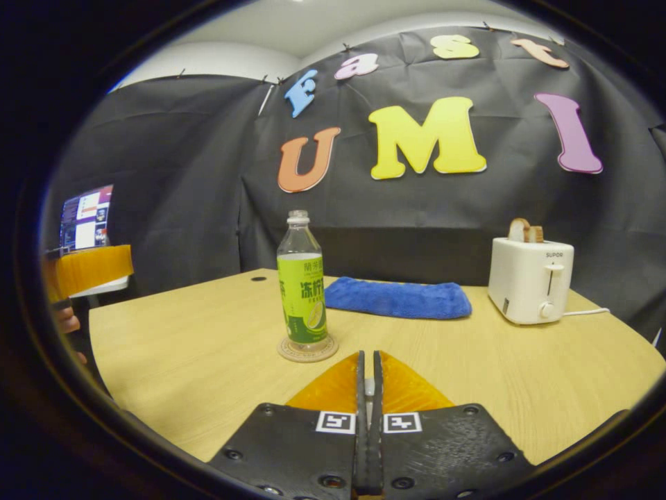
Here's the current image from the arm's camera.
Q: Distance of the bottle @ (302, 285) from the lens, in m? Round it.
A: 0.26 metres
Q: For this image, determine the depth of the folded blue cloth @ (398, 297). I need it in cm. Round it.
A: 46 centimetres
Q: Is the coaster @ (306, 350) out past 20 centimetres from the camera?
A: yes
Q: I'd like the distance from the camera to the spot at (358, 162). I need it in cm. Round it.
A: 71 centimetres
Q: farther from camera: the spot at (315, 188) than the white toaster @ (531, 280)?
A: yes
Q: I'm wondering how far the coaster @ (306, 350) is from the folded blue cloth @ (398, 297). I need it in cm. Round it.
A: 26 centimetres
